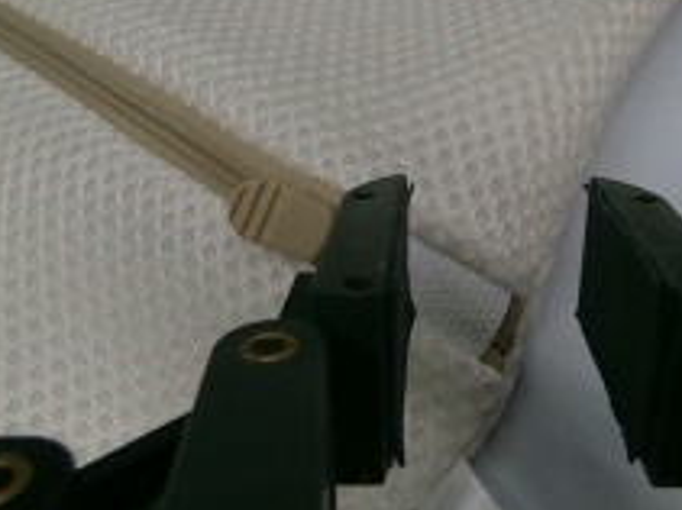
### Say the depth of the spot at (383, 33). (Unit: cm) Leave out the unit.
15.4

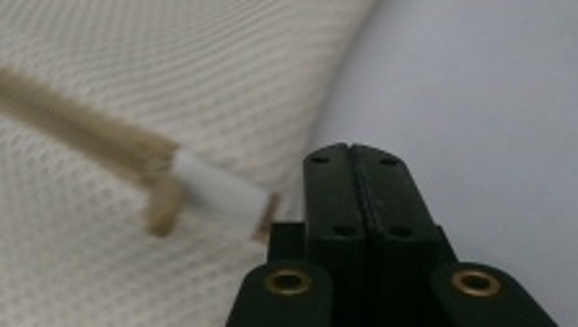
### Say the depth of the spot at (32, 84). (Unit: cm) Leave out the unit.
16.2

